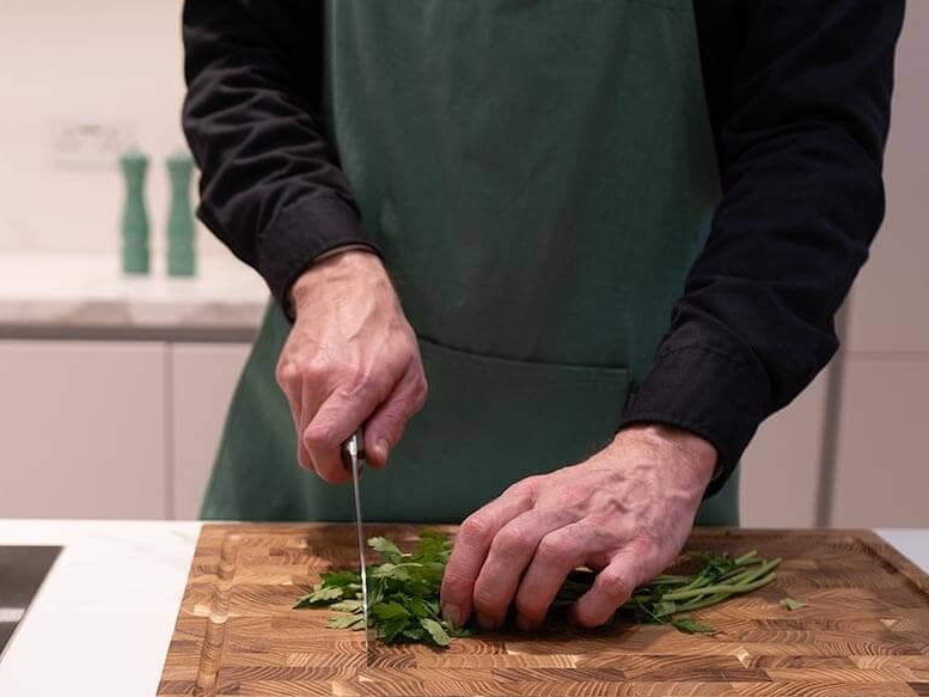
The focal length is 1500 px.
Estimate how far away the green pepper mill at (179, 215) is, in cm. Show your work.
Endpoints: (181, 152), (181, 278)
True size ≈ 21.8 cm
Size in the image = 278 − 152 = 126 px
Depth = focal length × true size / size in the image = 1500 × 21.8 / 126 = 259.5 cm
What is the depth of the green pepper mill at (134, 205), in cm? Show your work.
Endpoints: (133, 150), (136, 276)
True size ≈ 22.0 cm
Size in the image = √((136 − 133)² + (276 − 150)²) = 126 px
Depth = focal length × true size / size in the image = 1500 × 22.0 / 126 = 261.9 cm
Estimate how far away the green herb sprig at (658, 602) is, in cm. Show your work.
Endpoints: (298, 605), (776, 562)
True size ≈ 31.8 cm
Size in the image = √((776 − 298)² + (605 − 562)²) = 480 px
Depth = focal length × true size / size in the image = 1500 × 31.8 / 480 = 99.4 cm
